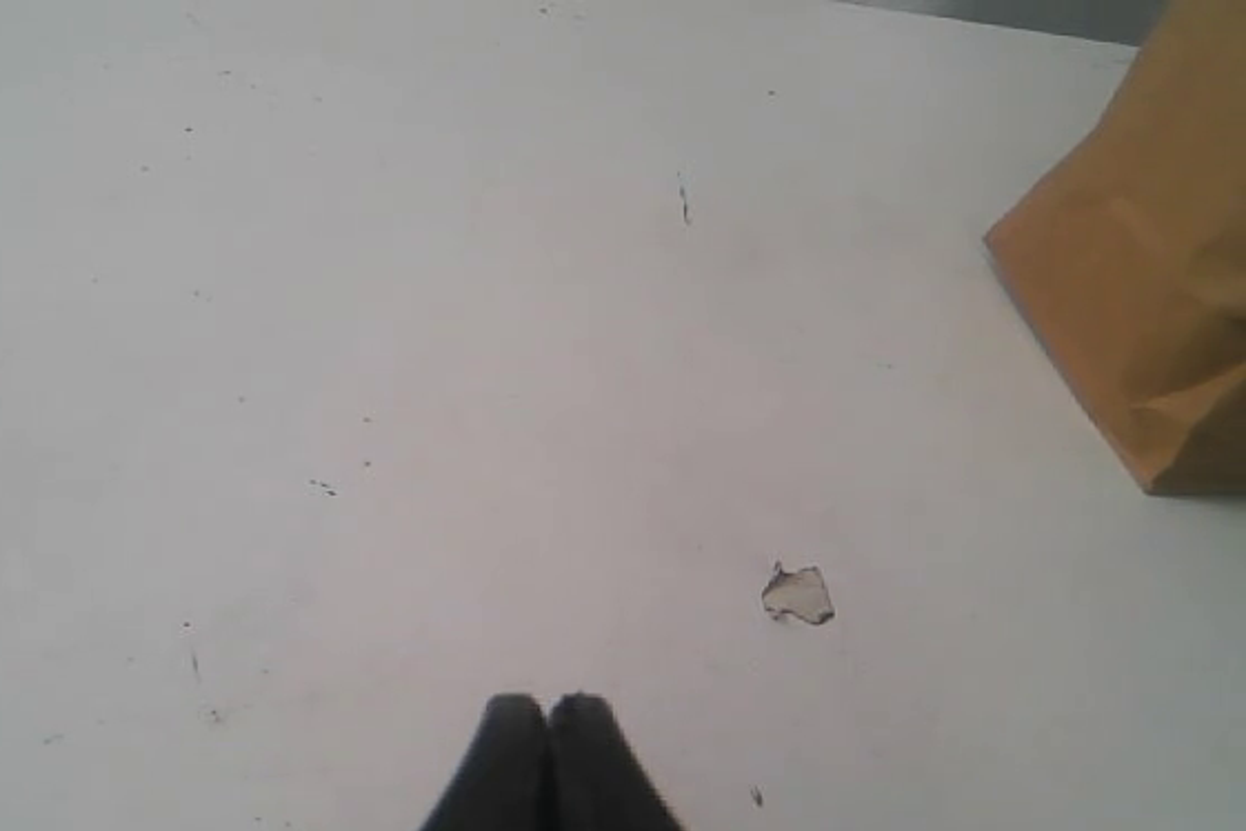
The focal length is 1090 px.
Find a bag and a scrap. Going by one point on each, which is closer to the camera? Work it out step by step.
Bag: at (1147, 292), depth ≈ 35.3 cm
Scrap: at (796, 592), depth ≈ 31.6 cm
Depths: 31.6 < 35.3
Closer to the camera: scrap
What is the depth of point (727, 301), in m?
0.419
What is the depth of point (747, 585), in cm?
31.5
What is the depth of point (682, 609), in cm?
30.5
